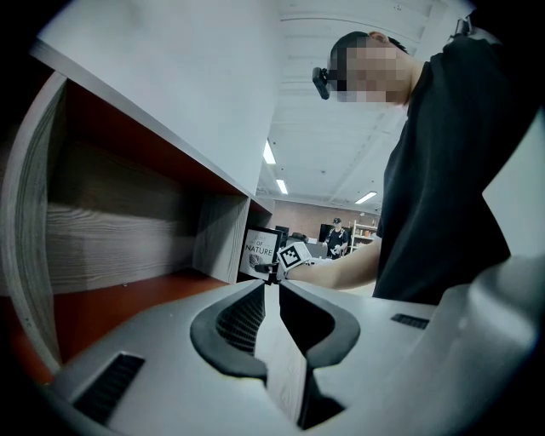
1. Estimate depth: point (370, 203). Measure in feet. A rough figure will do. Digits only.
13
2. Does point (182, 269) lie farther from the camera than point (312, 202)?
no
3. Not the pixel distance, the real one: how far is point (334, 117) from point (323, 156)? Measure in feet. A rough figure will do. Digits only.
3
4. Compare the depth of point (334, 117) and point (357, 167); which is closer to the camera?
point (334, 117)
5. What's the distance to point (323, 156) from the camera position? Measure in feet. A rough figure will do. Digits only.
8
6. Depth estimate for point (350, 188), please. Measure in feet. A rough figure will do. Digits only.
12
